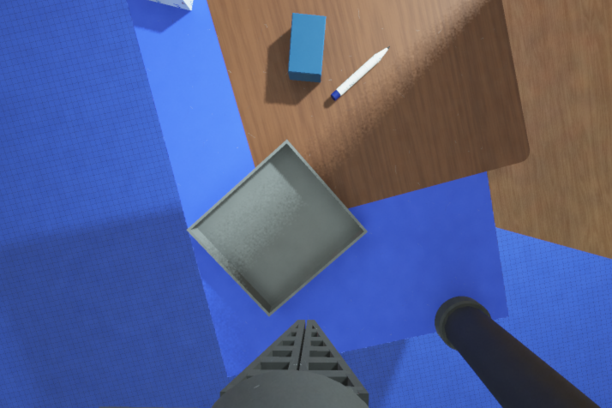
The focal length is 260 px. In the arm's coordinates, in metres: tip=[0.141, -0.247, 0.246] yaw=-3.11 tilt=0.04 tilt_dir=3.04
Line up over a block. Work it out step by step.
Block: at (306, 47)
Going straight down, the gripper lands at: (311, 229)
Gap right in the picture: about -0.004 m
Gap up in the picture: about 0.273 m
Picture right, in the arm's axes = (cos(yaw), sin(yaw)) = (cos(-3.11), sin(-3.11)) = (-1.000, -0.032)
Picture up, in the arm's axes = (-sin(yaw), cos(yaw)) = (0.032, -1.000)
Move = gap right * picture right + gap up * picture up = -0.004 * (-1.000, -0.032) + 0.273 * (0.032, -1.000) = (0.013, -0.273) m
New position = tip + move = (0.141, -0.247) + (0.013, -0.273) = (0.154, -0.520) m
Distance to move = sqrt(0.013^2 + (-0.273)^2) = 0.273 m
Lined up before the move (within 0.02 m)? 0.273 >= 0.02, so no
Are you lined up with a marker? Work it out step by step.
Marker: at (358, 75)
Going straight down, the gripper lands at: (311, 229)
Gap right in the picture: about 0.075 m
Gap up in the picture: about 0.243 m
Picture right, in the arm's axes = (cos(yaw), sin(yaw)) = (cos(-3.11), sin(-3.11)) = (-1.000, -0.032)
Picture up, in the arm's axes = (-sin(yaw), cos(yaw)) = (0.032, -1.000)
Move = gap right * picture right + gap up * picture up = 0.075 * (-1.000, -0.032) + 0.243 * (0.032, -1.000) = (-0.067, -0.245) m
New position = tip + move = (0.141, -0.247) + (-0.067, -0.245) = (0.074, -0.492) m
Distance to move = sqrt((-0.067)^2 + (-0.245)^2) = 0.254 m
Lined up (within 0.02 m)? 0.254 >= 0.02, so no
